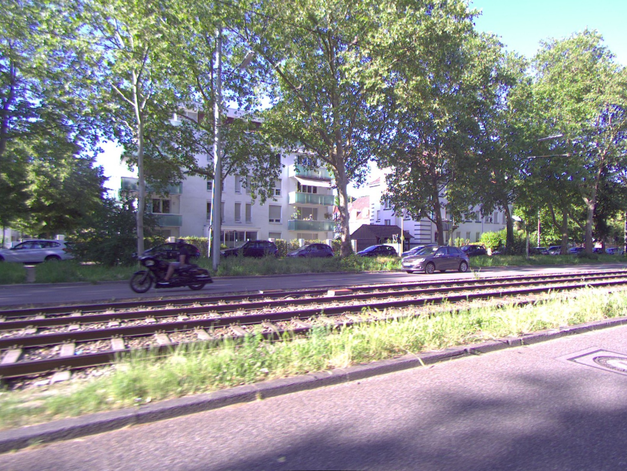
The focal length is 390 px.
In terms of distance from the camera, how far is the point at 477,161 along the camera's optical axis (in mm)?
33626

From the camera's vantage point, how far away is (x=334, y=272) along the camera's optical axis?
20.9 metres

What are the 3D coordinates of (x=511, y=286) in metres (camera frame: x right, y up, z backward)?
(7.24, -1.78, -13.79)

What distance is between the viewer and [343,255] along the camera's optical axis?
2272 cm

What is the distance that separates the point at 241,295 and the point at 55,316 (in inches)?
163

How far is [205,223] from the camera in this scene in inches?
1487

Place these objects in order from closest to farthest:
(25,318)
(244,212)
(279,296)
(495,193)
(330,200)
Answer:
(25,318), (279,296), (495,193), (244,212), (330,200)

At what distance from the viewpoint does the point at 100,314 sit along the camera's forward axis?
872cm

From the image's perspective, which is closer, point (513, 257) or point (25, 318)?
point (25, 318)

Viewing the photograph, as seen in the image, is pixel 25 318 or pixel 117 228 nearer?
pixel 25 318

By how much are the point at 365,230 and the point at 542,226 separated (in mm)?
34090

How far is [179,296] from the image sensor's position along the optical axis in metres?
10.7

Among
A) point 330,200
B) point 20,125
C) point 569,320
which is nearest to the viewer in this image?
point 569,320

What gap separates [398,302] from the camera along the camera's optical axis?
30.8ft

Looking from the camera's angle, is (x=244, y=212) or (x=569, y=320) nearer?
(x=569, y=320)

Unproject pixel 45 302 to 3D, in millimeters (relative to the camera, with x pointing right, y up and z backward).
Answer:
(-6680, -1592, -9878)

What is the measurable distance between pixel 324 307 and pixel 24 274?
14.1m

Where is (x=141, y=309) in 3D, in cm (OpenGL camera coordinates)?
(-401, -166, -915)

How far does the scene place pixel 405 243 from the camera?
183ft

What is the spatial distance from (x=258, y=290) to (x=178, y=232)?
1128 inches

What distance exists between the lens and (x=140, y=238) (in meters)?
17.6

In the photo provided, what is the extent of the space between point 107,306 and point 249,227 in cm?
3061

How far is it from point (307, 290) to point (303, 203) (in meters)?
33.5
